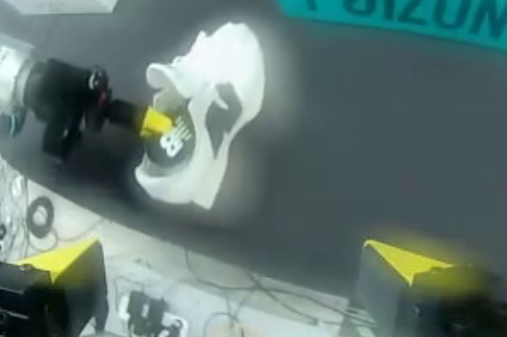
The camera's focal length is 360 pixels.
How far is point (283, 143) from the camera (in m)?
0.504
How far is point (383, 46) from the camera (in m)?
0.506
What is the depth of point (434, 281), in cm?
8.7
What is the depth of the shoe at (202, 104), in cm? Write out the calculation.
Real size ≈ 24.2 cm
Edges: (192, 202), (210, 34)
Size in the image = √((210 - 192)² + (202 - 34)²) = 169 px
Depth = focal length × real size / size in the image = 360 × 24.2 / 169 = 51.6 cm
